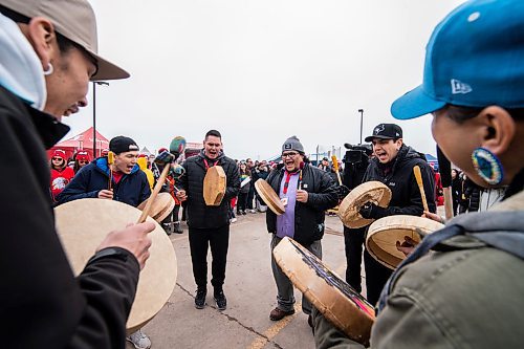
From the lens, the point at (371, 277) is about 2.817 m away.
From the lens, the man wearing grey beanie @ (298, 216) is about 3.138 m away.
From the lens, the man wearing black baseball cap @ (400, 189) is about 2.763 m away.
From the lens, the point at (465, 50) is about 0.798 m away.
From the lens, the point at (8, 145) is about 0.707 m away.
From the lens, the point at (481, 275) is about 0.689 m away.
